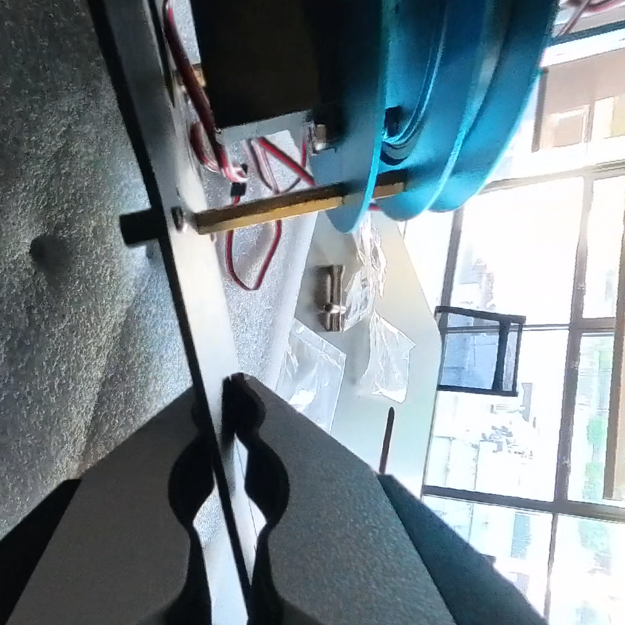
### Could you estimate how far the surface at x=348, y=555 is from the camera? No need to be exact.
7 centimetres

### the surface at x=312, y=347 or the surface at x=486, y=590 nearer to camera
the surface at x=486, y=590

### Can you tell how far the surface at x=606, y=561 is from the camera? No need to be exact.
291 centimetres

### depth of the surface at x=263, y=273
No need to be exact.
27 centimetres

